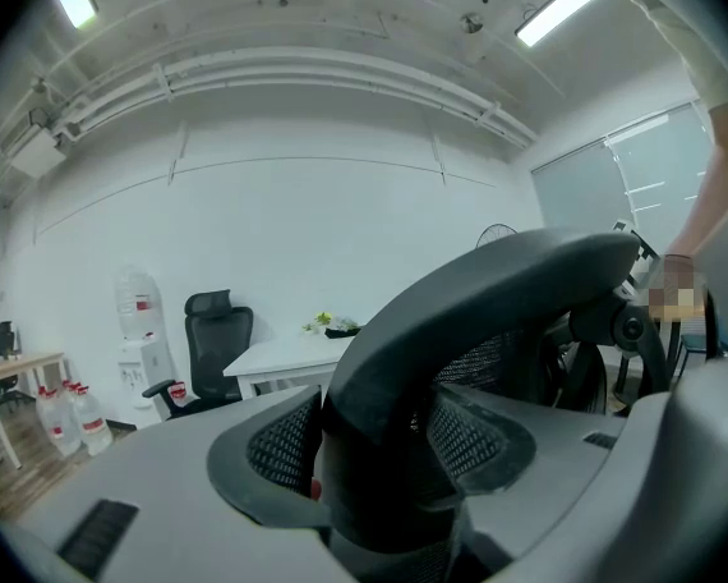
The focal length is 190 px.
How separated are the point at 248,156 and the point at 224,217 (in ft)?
2.049

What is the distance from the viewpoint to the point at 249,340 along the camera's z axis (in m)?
1.226

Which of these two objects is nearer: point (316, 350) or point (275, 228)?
point (316, 350)

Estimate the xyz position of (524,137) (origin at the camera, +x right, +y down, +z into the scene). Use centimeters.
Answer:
(220.3, -216.7, 176.0)

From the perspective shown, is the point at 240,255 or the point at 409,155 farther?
the point at 409,155

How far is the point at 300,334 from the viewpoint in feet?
4.747

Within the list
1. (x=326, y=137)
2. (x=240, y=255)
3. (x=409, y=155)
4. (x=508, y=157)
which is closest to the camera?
(x=240, y=255)

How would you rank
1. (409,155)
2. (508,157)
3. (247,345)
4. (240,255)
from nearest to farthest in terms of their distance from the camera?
(247,345) → (240,255) → (409,155) → (508,157)

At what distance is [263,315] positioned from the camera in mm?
1405

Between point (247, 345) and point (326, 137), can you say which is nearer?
point (247, 345)

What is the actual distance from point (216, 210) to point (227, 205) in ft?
0.350

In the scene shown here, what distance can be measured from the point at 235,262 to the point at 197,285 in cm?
37.2

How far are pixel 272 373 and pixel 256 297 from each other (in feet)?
2.556

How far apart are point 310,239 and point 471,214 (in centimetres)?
181.1

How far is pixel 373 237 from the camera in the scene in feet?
5.430

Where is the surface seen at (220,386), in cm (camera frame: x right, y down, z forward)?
(-103.6, 67.9, 113.9)

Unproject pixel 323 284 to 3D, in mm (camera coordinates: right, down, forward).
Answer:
(-322, -56, 1532)

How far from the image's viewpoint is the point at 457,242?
1.895 meters

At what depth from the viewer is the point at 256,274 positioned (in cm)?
140.2

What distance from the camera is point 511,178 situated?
2276 millimetres

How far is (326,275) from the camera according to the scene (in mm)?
1539

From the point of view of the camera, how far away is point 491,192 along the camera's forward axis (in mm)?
2108

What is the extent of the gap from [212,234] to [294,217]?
0.689 m
